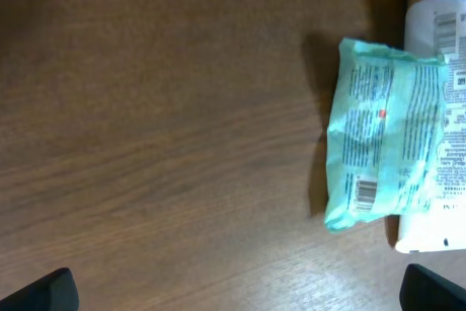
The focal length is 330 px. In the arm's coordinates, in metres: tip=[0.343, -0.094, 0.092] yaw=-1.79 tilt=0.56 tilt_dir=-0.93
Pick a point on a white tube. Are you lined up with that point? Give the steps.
White tube: pixel (448, 19)
Spot straight below the gripper: (171, 218)
Offset right in the image ≈ 0.175 m
Offset up in the image ≈ 0.129 m
Image right, in the arm's axes = (cos(yaw), sin(yaw)) = (cos(-1.79), sin(-1.79)) = (-0.217, -0.976)
Image up, in the arm's axes = (-sin(yaw), cos(yaw)) = (0.976, -0.217)
Move = offset right × image right + offset up × image up = 0.175 × (-0.217, -0.976) + 0.129 × (0.976, -0.217) = (0.088, -0.199) m
Target = tip + move = (0.343, -0.094) + (0.088, -0.199) = (0.431, -0.293) m
Length of the move = √(0.088² + (-0.199)²) = 0.218 m
Lined up (within 0.02 m)? 0.218 ≥ 0.02, so no
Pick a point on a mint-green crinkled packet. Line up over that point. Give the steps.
Mint-green crinkled packet: pixel (387, 115)
Spot straight below the gripper: (171, 218)
Offset right in the image ≈ 0.133 m
Offset up in the image ≈ 0.064 m
Image right, in the arm's axes = (cos(yaw), sin(yaw)) = (cos(-1.79), sin(-1.79)) = (-0.217, -0.976)
Image up, in the arm's axes = (-sin(yaw), cos(yaw)) = (0.976, -0.217)
Move = offset right × image right + offset up × image up = 0.133 × (-0.217, -0.976) + 0.064 × (0.976, -0.217) = (0.034, -0.144) m
Target = tip + move = (0.343, -0.094) + (0.034, -0.144) = (0.377, -0.238) m
Length of the move = √(0.034² + (-0.144)²) = 0.148 m
Lined up before moving (within 0.02 m)? 0.148 ≥ 0.02, so no
